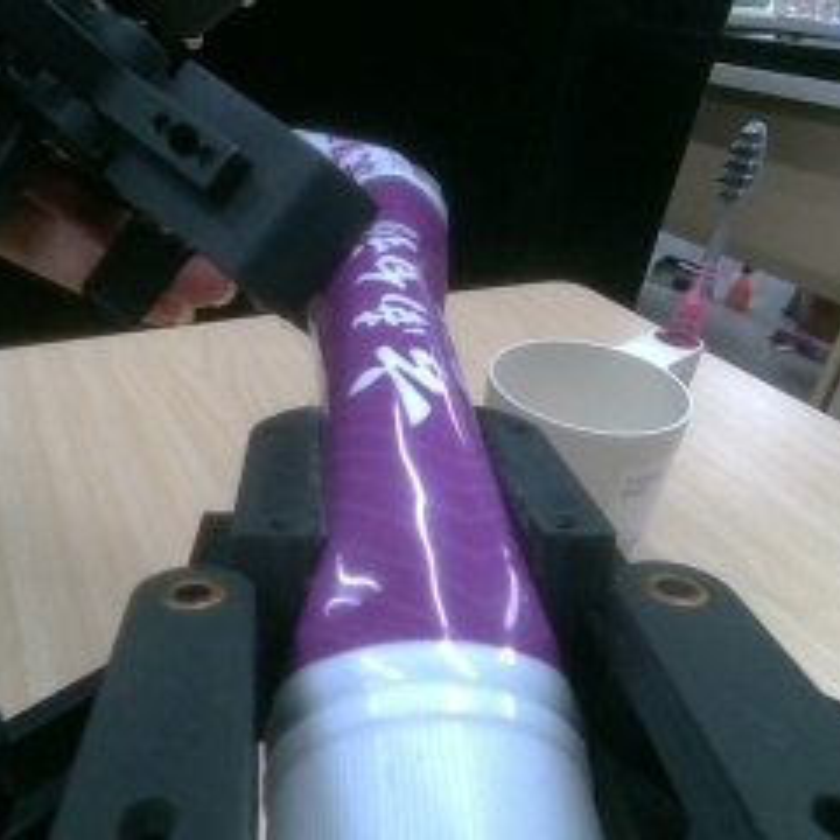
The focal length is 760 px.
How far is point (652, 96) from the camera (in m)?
1.245
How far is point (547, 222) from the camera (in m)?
1.304
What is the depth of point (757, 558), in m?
0.356
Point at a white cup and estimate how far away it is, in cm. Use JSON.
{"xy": [610, 407], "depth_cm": 31.8}
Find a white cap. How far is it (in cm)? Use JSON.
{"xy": [407, 771], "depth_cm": 5.5}
